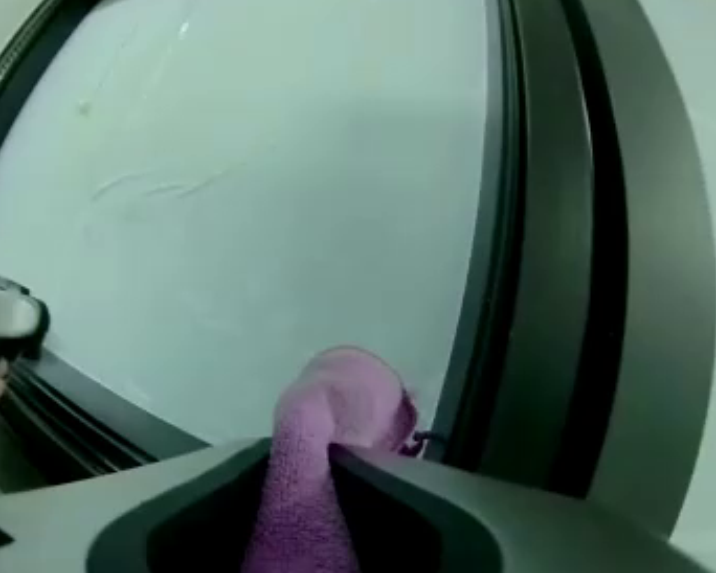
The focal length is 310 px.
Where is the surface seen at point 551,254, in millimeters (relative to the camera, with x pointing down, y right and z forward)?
(-13, 80, 123)

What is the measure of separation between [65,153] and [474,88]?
0.49 metres

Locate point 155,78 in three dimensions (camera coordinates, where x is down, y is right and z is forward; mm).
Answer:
(-265, -245, 304)

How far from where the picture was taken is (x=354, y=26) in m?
0.28

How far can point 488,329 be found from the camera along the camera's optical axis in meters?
0.14

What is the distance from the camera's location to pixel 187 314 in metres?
0.23

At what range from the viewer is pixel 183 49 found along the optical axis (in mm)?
310

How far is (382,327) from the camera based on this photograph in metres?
0.21

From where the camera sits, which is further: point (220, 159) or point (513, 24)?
point (220, 159)

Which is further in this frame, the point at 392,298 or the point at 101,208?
the point at 101,208

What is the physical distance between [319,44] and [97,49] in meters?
0.44

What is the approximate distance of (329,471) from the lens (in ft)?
0.28

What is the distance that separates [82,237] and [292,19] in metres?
0.34

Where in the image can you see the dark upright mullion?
(557, 172)

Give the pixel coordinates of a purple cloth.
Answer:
[302, 551]

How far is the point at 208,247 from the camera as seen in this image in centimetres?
24.2

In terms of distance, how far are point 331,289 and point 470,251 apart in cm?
10.0

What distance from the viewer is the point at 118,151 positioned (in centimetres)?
28.3

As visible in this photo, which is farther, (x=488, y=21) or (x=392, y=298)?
(x=488, y=21)
